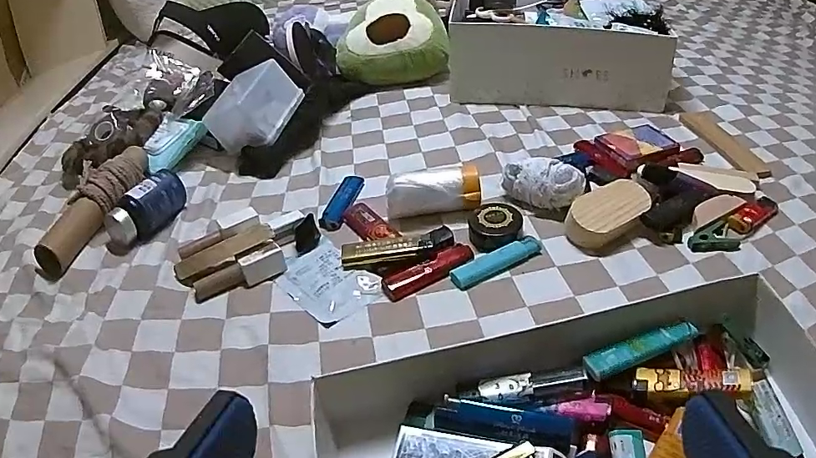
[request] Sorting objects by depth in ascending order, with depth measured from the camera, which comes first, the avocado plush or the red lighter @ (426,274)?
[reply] the red lighter
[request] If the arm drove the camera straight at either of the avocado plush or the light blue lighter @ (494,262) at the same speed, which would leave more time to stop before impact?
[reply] the avocado plush
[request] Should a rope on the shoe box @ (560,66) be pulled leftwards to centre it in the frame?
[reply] yes
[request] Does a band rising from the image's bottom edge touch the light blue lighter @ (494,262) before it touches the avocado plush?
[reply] yes
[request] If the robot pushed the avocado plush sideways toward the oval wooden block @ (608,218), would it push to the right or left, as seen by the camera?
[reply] right
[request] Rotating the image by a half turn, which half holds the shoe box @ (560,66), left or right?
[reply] left
